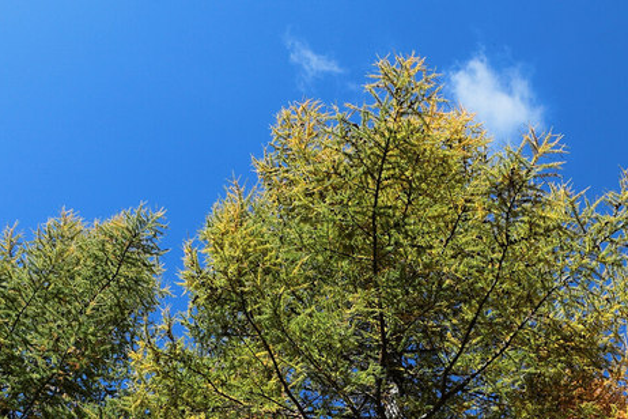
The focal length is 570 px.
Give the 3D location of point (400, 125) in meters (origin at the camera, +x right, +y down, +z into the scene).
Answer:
(0.99, -0.92, 6.56)

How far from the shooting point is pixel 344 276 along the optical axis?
674cm

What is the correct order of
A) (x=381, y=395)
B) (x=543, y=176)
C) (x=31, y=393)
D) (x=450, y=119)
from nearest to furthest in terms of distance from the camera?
1. (x=543, y=176)
2. (x=381, y=395)
3. (x=31, y=393)
4. (x=450, y=119)

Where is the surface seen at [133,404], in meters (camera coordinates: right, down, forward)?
(-2.21, 2.41, 6.88)

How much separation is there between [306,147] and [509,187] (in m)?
4.20

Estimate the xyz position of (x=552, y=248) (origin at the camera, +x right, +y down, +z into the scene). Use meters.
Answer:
(2.73, 0.45, 6.32)

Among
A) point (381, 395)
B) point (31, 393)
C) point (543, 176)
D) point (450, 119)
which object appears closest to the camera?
point (543, 176)

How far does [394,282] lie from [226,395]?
7.36 feet

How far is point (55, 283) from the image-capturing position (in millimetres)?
8703

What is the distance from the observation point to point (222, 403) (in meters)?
6.48

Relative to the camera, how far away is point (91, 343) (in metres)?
8.55

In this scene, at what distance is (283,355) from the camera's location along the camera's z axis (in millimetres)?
6047

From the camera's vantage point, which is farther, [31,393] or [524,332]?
[31,393]

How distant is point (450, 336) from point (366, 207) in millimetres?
1699

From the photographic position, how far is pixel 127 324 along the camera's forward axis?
9.47 metres

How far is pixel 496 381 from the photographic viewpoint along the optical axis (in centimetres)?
601

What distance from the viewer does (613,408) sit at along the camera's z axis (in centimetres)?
741

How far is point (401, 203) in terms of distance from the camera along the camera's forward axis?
6604 mm

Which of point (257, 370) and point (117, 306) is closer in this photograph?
point (257, 370)

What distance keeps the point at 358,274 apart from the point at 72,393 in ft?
16.4

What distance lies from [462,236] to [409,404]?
2103 mm

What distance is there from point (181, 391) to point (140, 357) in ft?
7.87

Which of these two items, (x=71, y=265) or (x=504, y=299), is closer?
(x=504, y=299)
